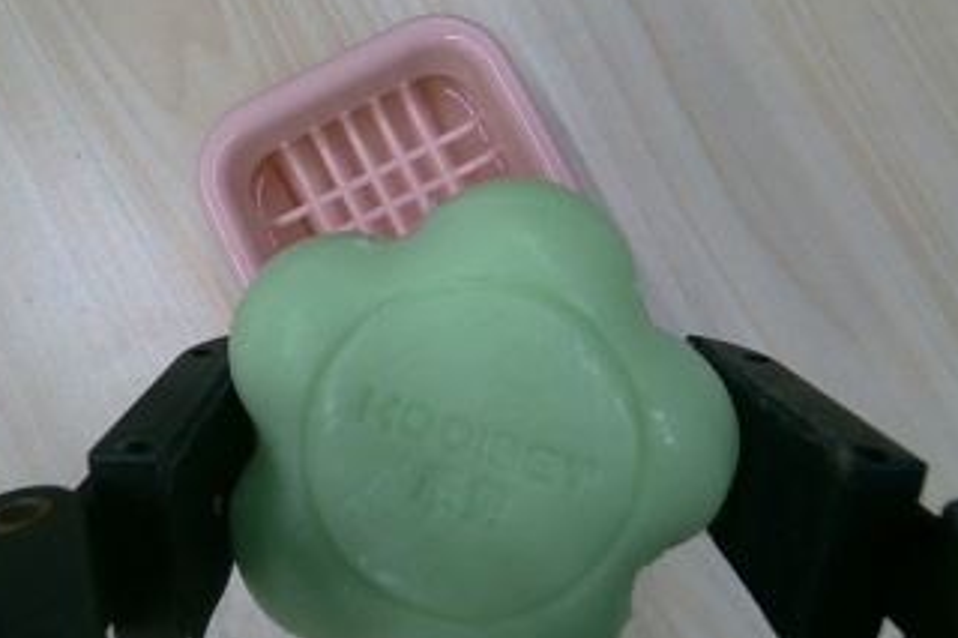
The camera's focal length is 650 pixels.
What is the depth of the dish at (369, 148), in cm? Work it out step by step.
True size ≈ 8.5 cm
Edges: (198, 188), (529, 94)
Size in the image = √((529 - 198)² + (188 - 94)²) = 344 px
Distance from the camera = focal length × true size / size in the image = 650 × 8.5 / 344 = 16.1 cm
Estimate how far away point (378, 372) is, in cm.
7.0
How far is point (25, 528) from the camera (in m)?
0.062
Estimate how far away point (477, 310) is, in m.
0.069
